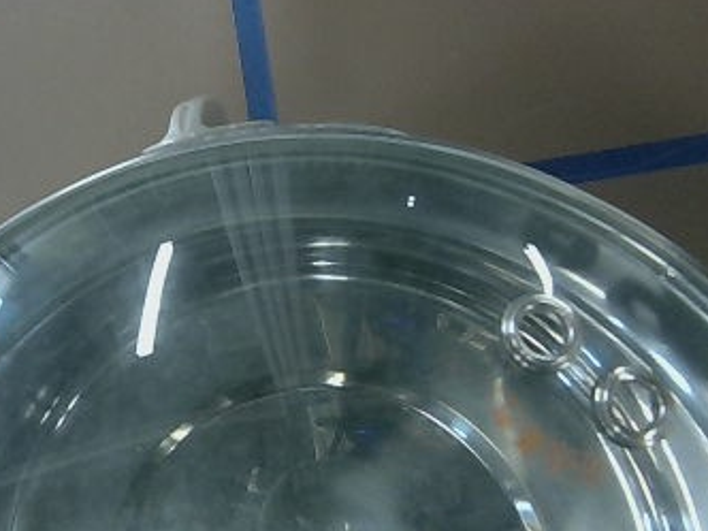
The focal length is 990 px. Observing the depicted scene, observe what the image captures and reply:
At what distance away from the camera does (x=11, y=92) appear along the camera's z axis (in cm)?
35.5

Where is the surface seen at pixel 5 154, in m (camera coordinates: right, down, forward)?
(-0.128, -0.041, 0.353)

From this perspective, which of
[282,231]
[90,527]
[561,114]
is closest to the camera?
[282,231]

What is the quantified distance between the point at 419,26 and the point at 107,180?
171mm

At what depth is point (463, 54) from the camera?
352 millimetres

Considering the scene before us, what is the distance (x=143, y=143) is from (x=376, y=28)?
9.3cm

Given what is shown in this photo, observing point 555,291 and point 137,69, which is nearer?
point 555,291

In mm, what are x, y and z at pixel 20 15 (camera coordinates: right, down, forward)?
(-124, -93, 357)

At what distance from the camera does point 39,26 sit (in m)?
0.36

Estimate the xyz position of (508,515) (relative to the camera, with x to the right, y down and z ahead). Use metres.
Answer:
(0.045, 0.073, 0.294)

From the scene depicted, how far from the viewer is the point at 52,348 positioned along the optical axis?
0.813 feet

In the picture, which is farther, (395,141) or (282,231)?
(282,231)

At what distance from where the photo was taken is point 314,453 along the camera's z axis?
0.975ft

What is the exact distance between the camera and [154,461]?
28.9 cm

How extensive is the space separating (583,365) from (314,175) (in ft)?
0.27

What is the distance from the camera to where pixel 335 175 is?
0.22m

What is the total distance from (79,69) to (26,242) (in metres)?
0.15

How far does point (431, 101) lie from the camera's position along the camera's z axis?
1.152 feet

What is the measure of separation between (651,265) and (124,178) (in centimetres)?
11.4

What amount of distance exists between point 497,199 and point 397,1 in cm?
15.9

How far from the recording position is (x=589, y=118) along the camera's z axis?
350 millimetres

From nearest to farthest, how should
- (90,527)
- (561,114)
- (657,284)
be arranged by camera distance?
1. (657,284)
2. (90,527)
3. (561,114)

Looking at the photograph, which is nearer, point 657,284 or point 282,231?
point 657,284
